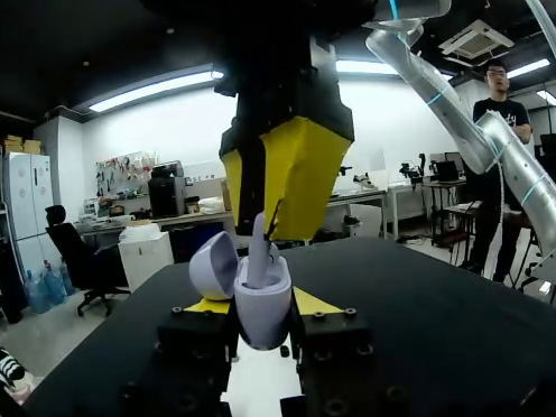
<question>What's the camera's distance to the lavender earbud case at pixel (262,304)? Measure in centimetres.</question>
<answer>8.0</answer>
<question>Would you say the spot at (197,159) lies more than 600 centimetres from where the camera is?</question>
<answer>no</answer>
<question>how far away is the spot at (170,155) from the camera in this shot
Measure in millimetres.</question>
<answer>2963</answer>
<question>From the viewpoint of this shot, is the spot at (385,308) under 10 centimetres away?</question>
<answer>no</answer>
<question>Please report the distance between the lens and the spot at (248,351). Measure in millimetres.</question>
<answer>254</answer>
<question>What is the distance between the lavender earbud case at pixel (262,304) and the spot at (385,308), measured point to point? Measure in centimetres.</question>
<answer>31.5</answer>
